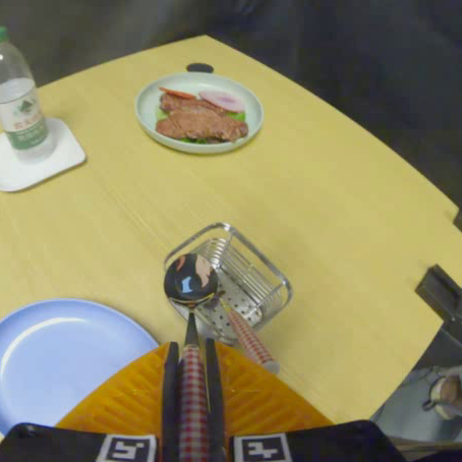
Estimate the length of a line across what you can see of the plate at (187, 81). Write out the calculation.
Actual span ≈ 21.4 cm
Edges: (136, 113), (263, 113)
Span in pixels = 263 - 136 = 127 px
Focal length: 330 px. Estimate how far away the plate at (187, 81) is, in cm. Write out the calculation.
Depth = focal length × actual span / span in pixels = 330 × 21.4 / 127 = 55.6 cm
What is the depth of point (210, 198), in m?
0.44
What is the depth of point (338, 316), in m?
0.34
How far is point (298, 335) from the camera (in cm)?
32.6
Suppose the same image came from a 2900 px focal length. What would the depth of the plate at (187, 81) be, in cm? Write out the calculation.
Depth = focal length × actual span / span in pixels = 2900 × 21.4 / 127 = 488.7 cm
